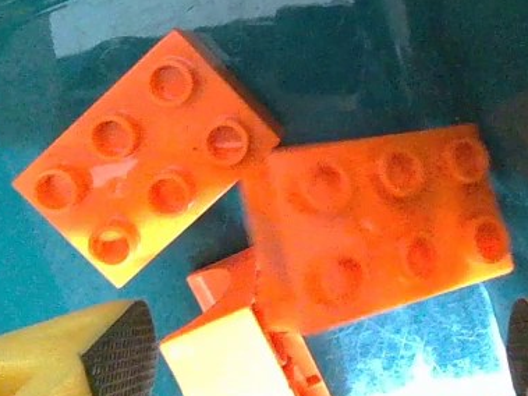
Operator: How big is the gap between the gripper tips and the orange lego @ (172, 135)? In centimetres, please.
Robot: 4.8 cm
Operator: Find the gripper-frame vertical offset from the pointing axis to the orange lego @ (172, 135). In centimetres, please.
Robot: 2.2 cm up
